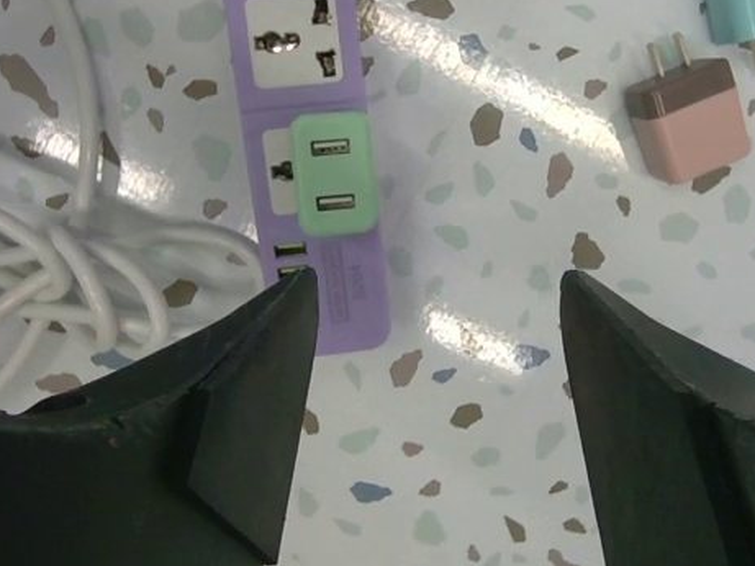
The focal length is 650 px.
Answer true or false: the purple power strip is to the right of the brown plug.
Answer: false
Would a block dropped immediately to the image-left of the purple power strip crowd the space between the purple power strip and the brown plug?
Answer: no
